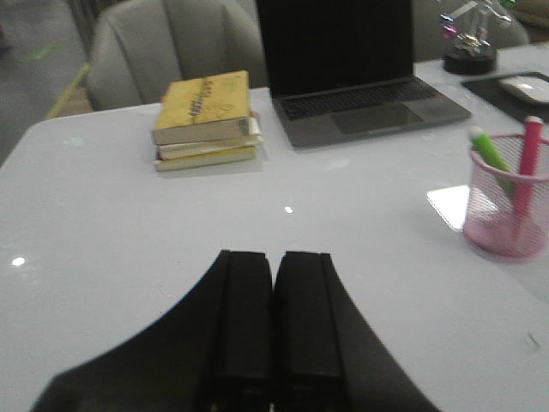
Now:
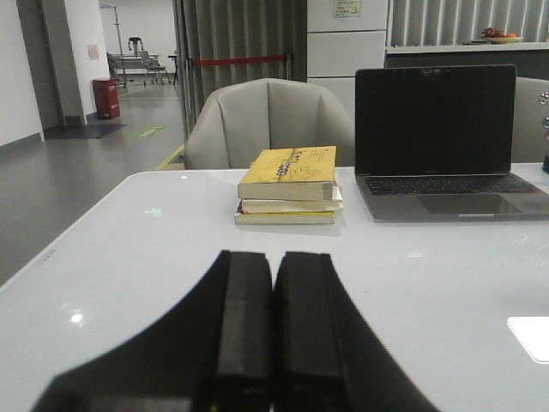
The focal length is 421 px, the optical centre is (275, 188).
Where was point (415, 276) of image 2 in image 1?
[333, 203]
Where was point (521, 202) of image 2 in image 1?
[424, 110]
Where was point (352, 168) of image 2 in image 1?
[266, 90]
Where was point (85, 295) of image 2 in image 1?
[11, 279]
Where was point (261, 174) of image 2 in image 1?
[174, 116]
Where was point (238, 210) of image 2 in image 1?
[157, 157]
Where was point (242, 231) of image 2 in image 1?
[166, 179]
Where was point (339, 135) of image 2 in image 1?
[249, 48]
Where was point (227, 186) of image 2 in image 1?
[140, 128]
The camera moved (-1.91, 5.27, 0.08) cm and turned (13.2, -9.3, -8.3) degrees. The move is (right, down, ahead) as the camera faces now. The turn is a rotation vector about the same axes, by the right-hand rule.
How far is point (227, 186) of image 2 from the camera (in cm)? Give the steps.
Match in image 1: (140, 128)
Lens distortion: small
Without the rotation = (140, 128) rotated by (-13.2, 9.3, 8.3) degrees = (216, 213)
Parallax in y = 213 − 186 = 27 px
Pixels from centre = 213 − 188 = 25 px
Depth = (focal length × move down − pixels from centre × move ahead) / parallax = (421 × 5.27 − 25 × 0.08) / 27 = (2218.67 − 2) / 27 = 2216.67 / 27 = 82.1 cm
